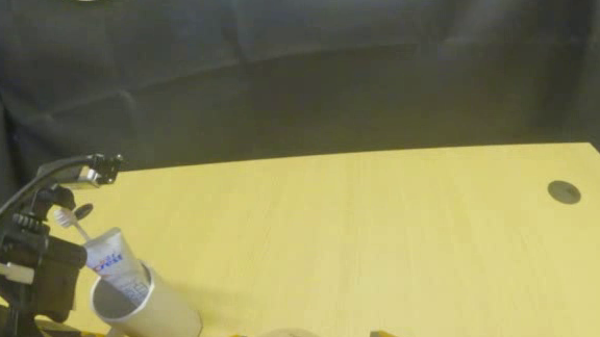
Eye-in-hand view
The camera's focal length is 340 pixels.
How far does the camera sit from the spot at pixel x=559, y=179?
approx. 16.7 inches
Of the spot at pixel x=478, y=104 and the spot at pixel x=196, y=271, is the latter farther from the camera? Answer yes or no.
no
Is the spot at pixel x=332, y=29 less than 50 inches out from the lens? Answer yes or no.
yes
